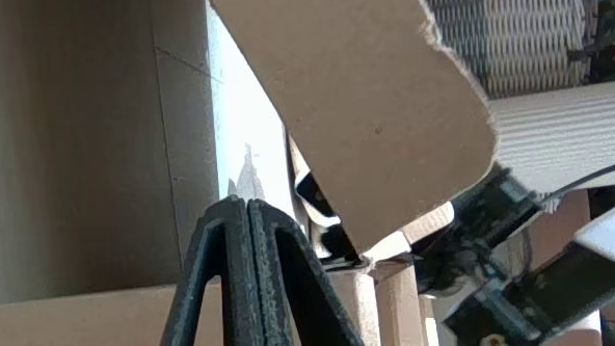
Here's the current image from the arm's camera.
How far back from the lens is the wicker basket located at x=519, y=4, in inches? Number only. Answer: 47.7
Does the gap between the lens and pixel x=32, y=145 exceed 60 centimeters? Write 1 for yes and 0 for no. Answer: 0
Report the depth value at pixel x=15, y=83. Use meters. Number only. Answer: 0.257
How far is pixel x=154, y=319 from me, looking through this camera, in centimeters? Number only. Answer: 17.1
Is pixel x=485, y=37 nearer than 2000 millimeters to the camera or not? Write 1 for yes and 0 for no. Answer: 1
